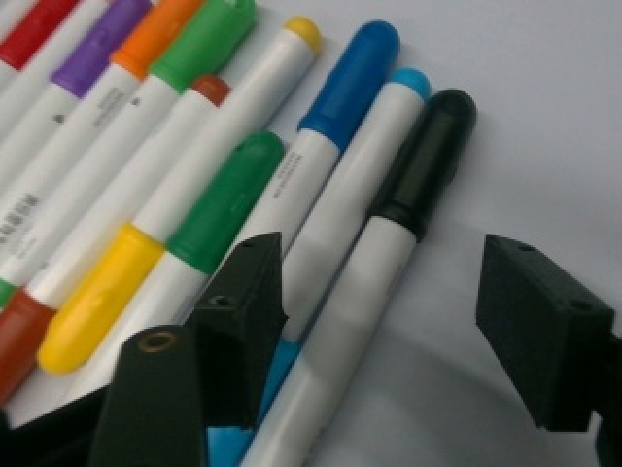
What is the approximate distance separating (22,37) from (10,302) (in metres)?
0.105

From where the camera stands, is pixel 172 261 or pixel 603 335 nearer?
pixel 603 335

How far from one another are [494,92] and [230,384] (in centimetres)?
12.1

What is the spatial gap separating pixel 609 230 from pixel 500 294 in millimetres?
57

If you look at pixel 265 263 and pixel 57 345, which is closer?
pixel 265 263

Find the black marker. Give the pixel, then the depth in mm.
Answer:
(385,263), 114 mm

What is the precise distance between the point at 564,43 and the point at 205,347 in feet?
0.478

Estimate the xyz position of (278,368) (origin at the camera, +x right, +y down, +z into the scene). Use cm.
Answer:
(-0.8, 3.6, 11.3)

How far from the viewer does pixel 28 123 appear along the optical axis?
0.519 feet

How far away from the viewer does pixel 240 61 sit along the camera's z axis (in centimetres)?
16.1

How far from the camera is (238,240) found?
0.413 feet

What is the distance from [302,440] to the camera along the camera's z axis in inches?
4.15

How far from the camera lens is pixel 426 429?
11.1 centimetres

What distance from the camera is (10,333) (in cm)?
13.1

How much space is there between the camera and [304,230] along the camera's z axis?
12.2 cm

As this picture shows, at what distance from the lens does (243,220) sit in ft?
0.428

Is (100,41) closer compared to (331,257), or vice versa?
(331,257)

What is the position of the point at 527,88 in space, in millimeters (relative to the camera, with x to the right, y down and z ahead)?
(71, -47, 132)
